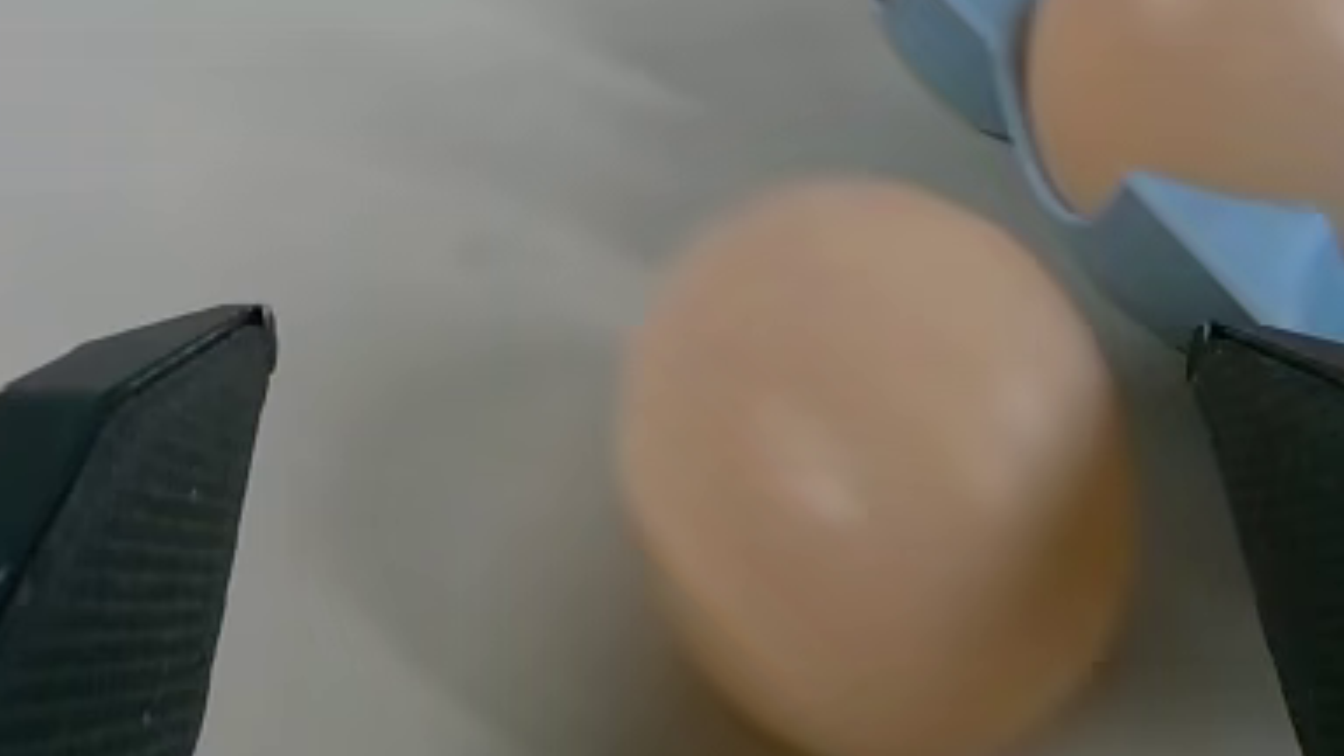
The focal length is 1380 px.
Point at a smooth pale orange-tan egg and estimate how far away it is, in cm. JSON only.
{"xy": [873, 435], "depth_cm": 9.8}
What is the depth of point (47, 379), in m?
0.081
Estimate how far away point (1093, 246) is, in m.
0.135
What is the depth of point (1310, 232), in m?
0.117
